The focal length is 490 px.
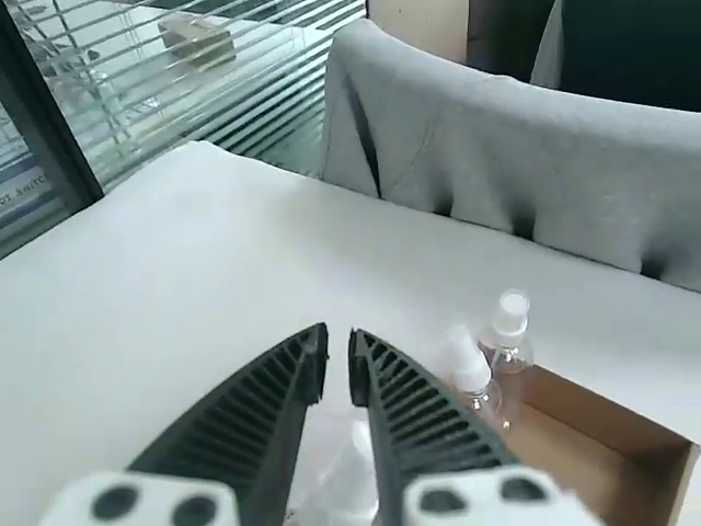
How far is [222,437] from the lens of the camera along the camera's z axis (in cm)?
8.9

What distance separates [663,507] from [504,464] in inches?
12.38

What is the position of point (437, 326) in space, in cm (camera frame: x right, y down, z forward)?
(7.2, 5.9, 46.3)

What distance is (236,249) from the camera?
569 mm

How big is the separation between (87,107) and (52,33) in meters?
0.10

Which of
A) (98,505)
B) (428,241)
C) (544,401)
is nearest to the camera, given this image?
(98,505)

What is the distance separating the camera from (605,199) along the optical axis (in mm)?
443

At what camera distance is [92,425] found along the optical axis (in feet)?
1.40

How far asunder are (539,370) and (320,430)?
0.585 ft

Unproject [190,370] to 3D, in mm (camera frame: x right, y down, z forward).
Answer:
(-157, 99, 455)

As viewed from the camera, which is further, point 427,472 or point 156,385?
point 156,385

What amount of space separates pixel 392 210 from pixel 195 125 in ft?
1.37

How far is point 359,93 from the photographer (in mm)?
517

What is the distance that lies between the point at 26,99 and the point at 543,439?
0.67 metres

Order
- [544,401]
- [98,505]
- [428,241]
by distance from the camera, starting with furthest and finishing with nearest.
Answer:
[428,241] → [544,401] → [98,505]

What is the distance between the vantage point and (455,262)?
0.52 metres

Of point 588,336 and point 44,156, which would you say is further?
point 44,156

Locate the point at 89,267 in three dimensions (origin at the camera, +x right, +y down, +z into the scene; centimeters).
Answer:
(-31.4, 0.5, 57.2)

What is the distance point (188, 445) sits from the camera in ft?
0.28

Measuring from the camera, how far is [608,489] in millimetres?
347

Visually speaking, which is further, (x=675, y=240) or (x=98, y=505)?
(x=675, y=240)

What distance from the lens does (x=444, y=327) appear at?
461 millimetres

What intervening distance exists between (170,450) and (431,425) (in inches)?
1.84
